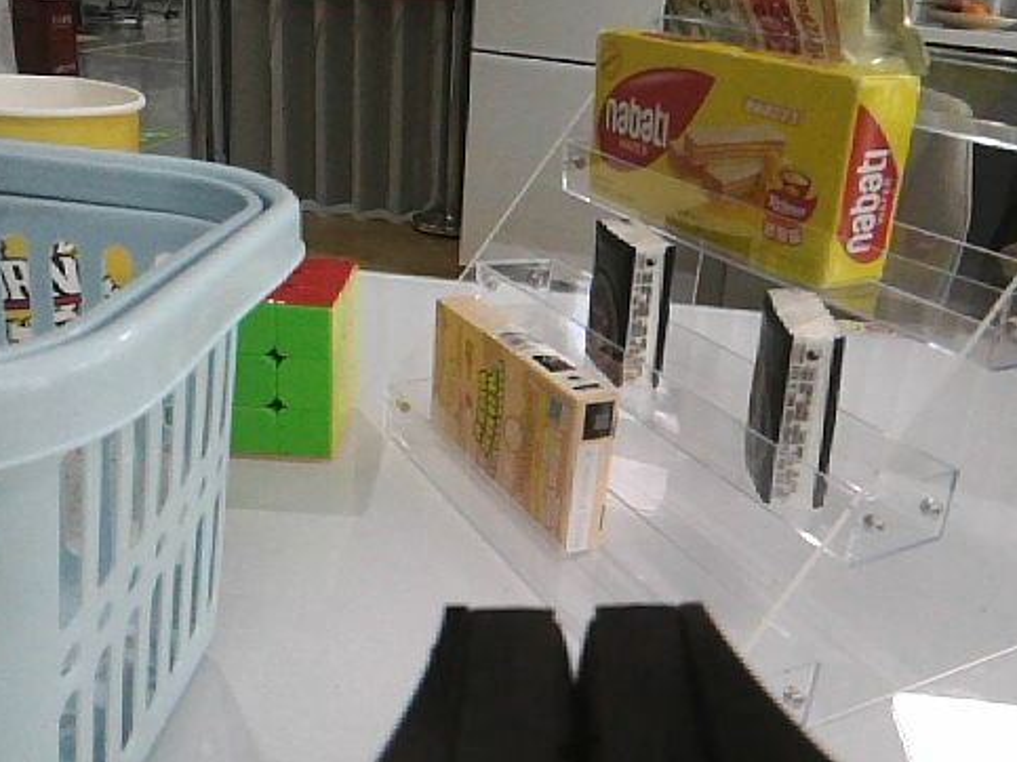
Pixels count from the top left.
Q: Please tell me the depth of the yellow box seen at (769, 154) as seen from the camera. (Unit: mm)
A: 470
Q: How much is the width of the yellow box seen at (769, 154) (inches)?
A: 3.6
